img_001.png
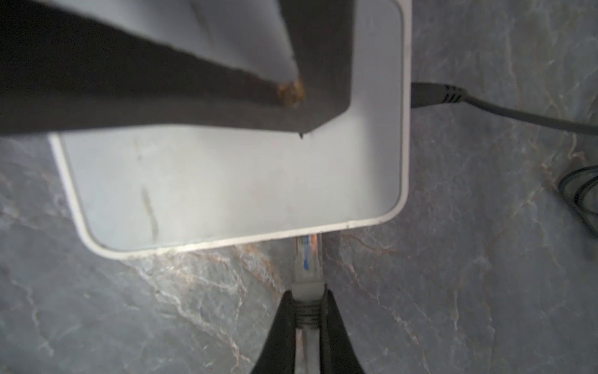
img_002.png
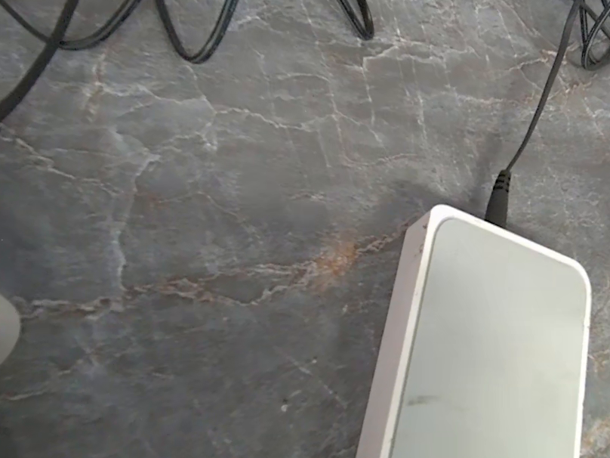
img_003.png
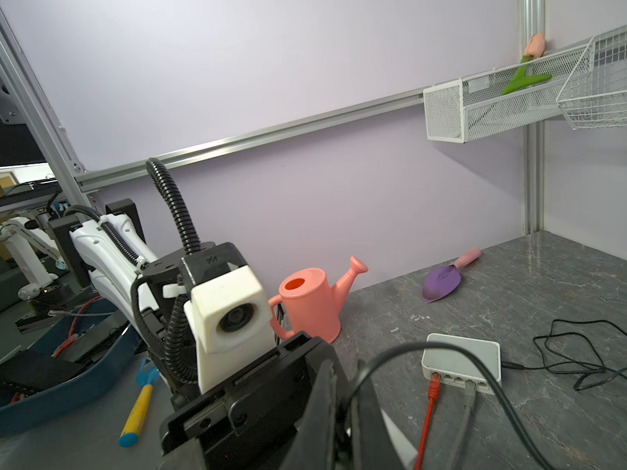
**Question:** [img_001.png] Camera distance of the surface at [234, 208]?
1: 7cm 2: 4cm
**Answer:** 1: 7cm

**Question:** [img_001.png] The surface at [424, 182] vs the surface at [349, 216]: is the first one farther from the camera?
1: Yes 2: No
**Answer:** 1: Yes

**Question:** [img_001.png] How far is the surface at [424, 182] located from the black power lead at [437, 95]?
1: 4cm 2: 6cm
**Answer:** 1: 4cm

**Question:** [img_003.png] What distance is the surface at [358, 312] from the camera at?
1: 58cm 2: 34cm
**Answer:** 1: 58cm

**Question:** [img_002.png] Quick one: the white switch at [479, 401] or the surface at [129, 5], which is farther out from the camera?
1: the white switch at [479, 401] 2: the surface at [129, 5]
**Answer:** 2: the surface at [129, 5]

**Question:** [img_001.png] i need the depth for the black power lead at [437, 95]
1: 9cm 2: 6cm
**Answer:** 1: 9cm

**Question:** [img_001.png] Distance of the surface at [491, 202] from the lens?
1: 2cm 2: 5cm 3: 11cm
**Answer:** 3: 11cm

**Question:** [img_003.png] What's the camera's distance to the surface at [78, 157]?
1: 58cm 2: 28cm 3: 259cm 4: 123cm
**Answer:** 1: 58cm

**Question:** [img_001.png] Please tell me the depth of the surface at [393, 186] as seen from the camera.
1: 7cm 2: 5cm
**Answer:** 1: 7cm

